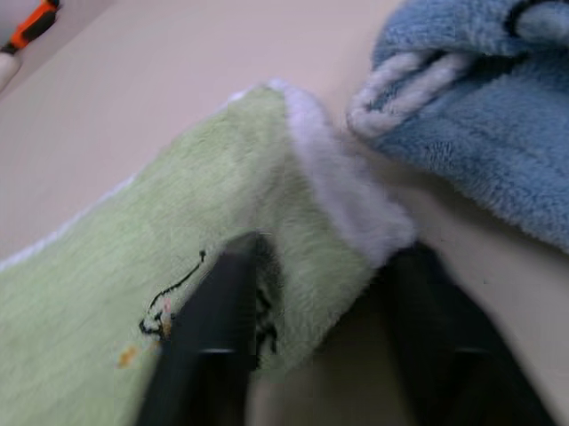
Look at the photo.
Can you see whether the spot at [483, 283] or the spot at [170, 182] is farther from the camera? the spot at [170, 182]
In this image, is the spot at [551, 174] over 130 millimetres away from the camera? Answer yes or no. no
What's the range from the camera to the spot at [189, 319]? approximately 65 millimetres
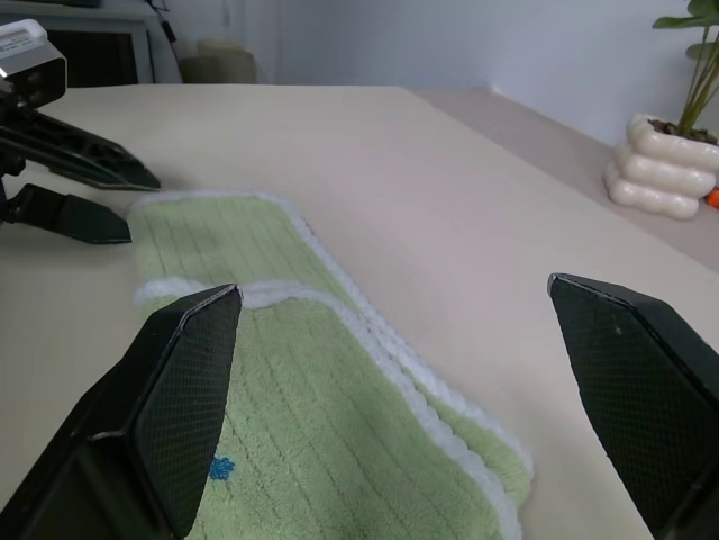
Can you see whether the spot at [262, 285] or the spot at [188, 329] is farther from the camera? the spot at [262, 285]
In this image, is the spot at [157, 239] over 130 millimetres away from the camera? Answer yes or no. yes
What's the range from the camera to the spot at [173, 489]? approximately 64 millimetres
